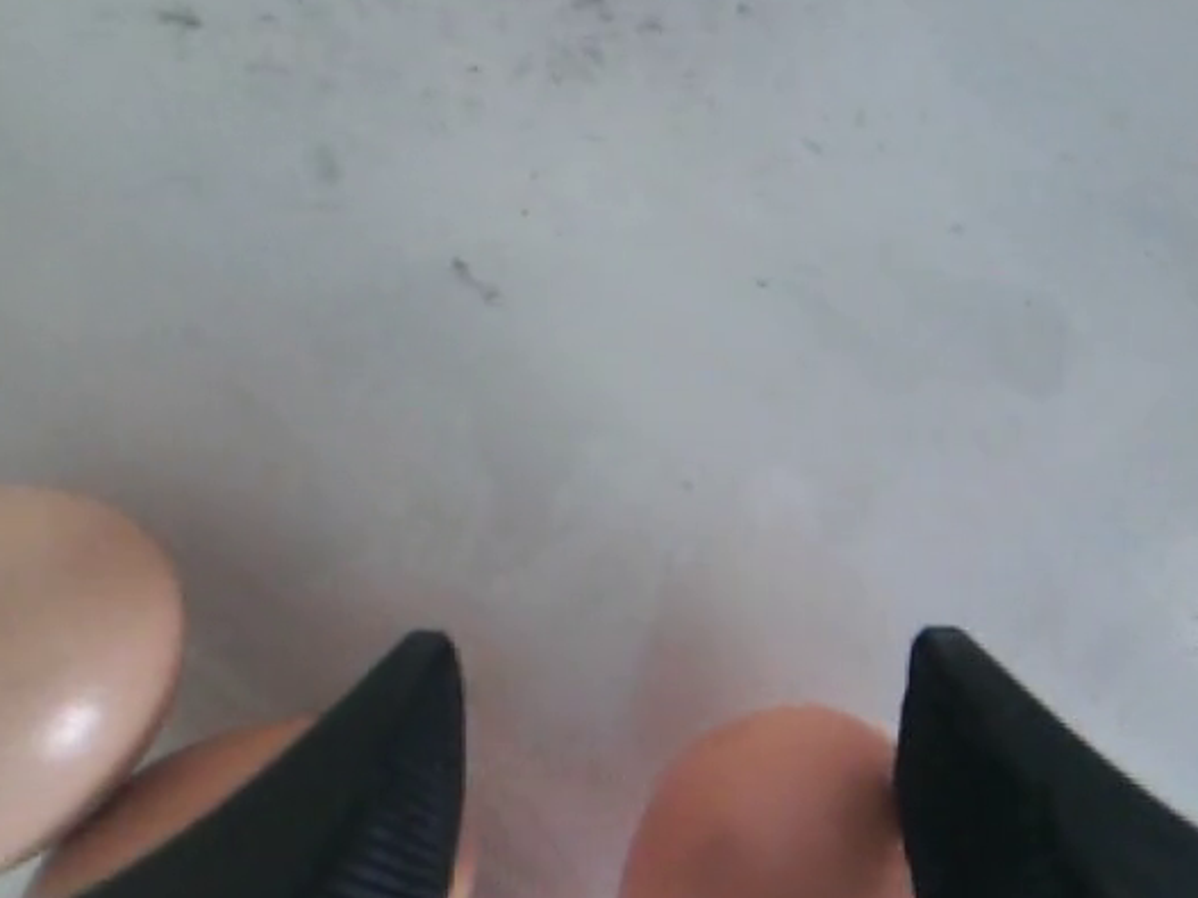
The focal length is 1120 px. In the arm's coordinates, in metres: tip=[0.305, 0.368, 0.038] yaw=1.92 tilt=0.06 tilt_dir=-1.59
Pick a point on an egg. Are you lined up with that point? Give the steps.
Egg: pixel (37, 539)
Spot straight below the gripper: (698, 569)
Offset right in the image ≈ -0.071 m
Offset up in the image ≈ 0.014 m
Image right, in the arm's axes = (cos(yaw), sin(yaw)) = (cos(1.92), sin(1.92)) = (-0.342, 0.940)
Image up, in the arm's axes = (-sin(yaw), cos(yaw)) = (-0.940, -0.342)
Move = offset right × image right + offset up × image up = -0.071 × (-0.342, 0.940) + 0.014 × (-0.940, -0.342) = (0.011, -0.072) m
Target = tip + move = (0.305, 0.368) + (0.011, -0.072) = (0.316, 0.296) m
Distance to move = √(0.011² + (-0.072)²) = 0.073 m
Lined up (within 0.02 m)? 0.073 ≥ 0.02, so no
